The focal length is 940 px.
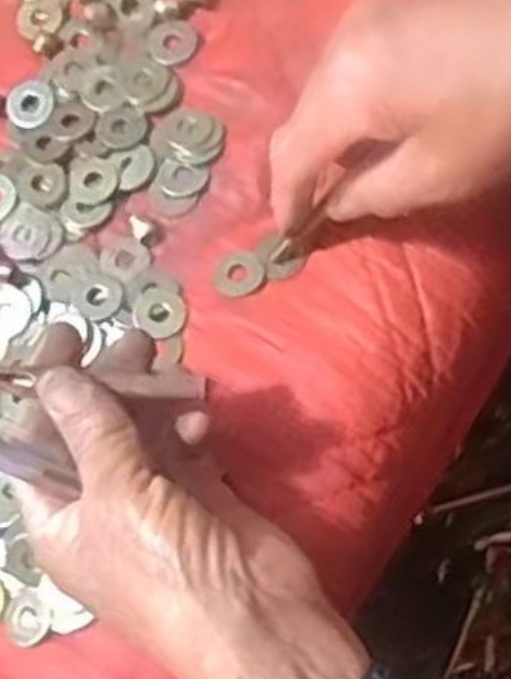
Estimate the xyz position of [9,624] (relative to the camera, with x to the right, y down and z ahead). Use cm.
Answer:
(-9.5, 11.1, 36.5)

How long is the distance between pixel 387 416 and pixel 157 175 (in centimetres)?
14.6

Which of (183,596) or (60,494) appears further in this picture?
(60,494)

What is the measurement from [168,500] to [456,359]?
0.512ft

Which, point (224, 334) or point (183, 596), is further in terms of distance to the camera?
point (224, 334)

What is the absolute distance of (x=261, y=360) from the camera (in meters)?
0.39

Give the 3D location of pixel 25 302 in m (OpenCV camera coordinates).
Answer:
(-0.095, -0.013, 0.414)

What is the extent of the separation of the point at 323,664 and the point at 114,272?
0.669ft

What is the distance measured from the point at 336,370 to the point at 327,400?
0.044ft

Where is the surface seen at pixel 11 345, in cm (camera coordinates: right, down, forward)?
(-9.9, 0.4, 40.7)

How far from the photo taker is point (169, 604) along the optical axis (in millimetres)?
274

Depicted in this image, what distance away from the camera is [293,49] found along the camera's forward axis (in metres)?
0.45

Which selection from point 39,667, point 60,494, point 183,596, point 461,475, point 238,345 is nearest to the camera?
point 183,596

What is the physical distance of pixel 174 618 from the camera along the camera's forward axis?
0.27 metres

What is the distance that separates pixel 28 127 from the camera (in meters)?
0.45

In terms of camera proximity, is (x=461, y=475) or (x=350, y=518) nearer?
(x=350, y=518)

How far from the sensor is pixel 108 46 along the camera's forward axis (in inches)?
18.08

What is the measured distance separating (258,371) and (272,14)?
17.1cm

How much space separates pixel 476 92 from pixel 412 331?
0.349 ft

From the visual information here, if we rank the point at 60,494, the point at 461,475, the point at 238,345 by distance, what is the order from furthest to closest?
1. the point at 461,475
2. the point at 238,345
3. the point at 60,494

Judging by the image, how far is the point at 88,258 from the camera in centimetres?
42.2

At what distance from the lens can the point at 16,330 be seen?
1.343ft

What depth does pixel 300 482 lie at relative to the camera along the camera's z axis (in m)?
0.37
